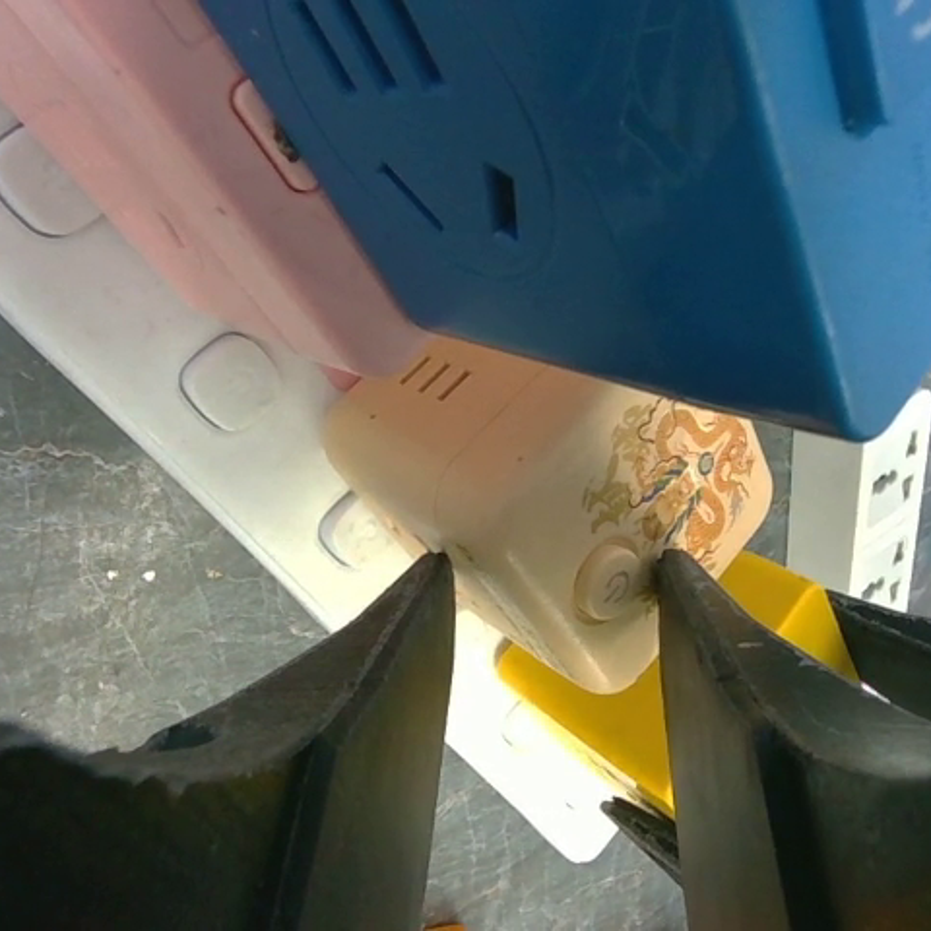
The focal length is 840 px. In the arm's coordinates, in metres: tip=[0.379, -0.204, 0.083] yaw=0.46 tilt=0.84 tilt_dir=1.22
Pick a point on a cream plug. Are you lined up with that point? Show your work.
Cream plug: at (542, 476)
Spot straight below the gripper: (551, 573)
Gap right in the picture ≈ -0.013 m
Gap up in the picture ≈ 0.025 m
Picture right, in the arm's axes = (cos(yaw), sin(yaw)) = (cos(0.46), sin(0.46)) = (0.896, 0.444)
Picture up, in the arm's axes = (-sin(yaw), cos(yaw)) = (-0.444, 0.896)
Move = gap right · picture right + gap up · picture up = -0.013 · (0.896, 0.444) + 0.025 · (-0.444, 0.896) = (-0.023, 0.017) m
New position = tip + move = (0.379, -0.204) + (-0.023, 0.017) = (0.356, -0.187) m
Distance to move = √((-0.023)² + 0.017²) = 0.029 m
Lined up (within 0.02 m)? 0.029 ≥ 0.02, so no
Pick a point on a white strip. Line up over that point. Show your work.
White strip: at (97, 309)
Spot straight below the gripper: (551, 573)
Gap right in the picture ≈ -0.057 m
Gap up in the picture ≈ 0.047 m
Picture right, in the arm's axes = (cos(yaw), sin(yaw)) = (cos(0.46), sin(0.46)) = (0.896, 0.444)
Picture up, in the arm's axes = (-sin(yaw), cos(yaw)) = (-0.444, 0.896)
Move = gap right · picture right + gap up · picture up = -0.057 · (0.896, 0.444) + 0.047 · (-0.444, 0.896) = (-0.072, 0.017) m
New position = tip + move = (0.379, -0.204) + (-0.072, 0.017) = (0.307, -0.187) m
Distance to move = √((-0.072)² + 0.017²) = 0.074 m
Lined up before moving (within 0.02 m)? 0.074 ≥ 0.02, so no
